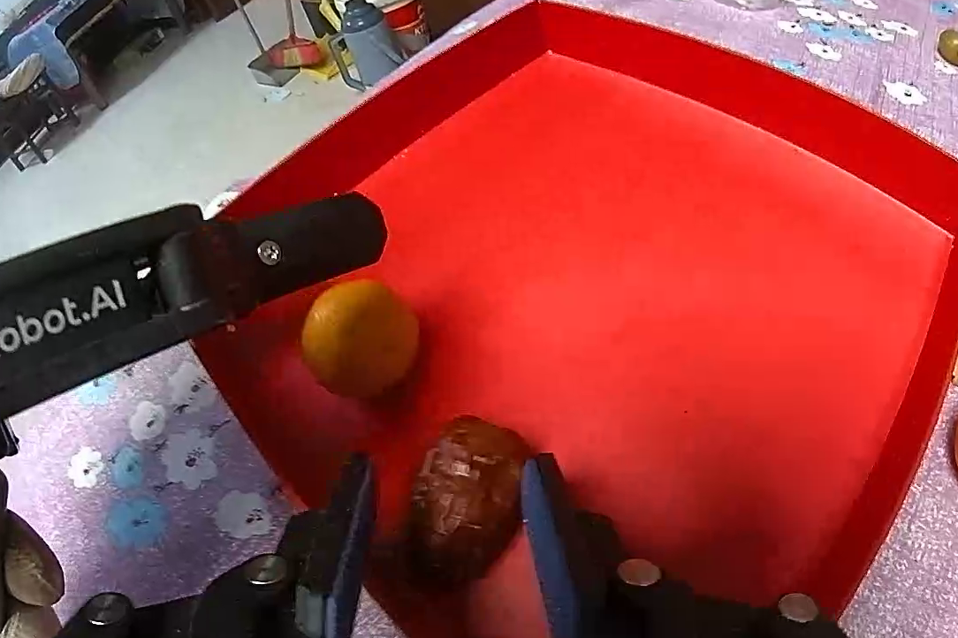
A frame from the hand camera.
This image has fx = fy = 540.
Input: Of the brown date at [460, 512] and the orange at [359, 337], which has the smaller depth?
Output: brown date
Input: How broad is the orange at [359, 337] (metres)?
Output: 0.035
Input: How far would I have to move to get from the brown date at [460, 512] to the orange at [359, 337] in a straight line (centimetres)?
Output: 5.6
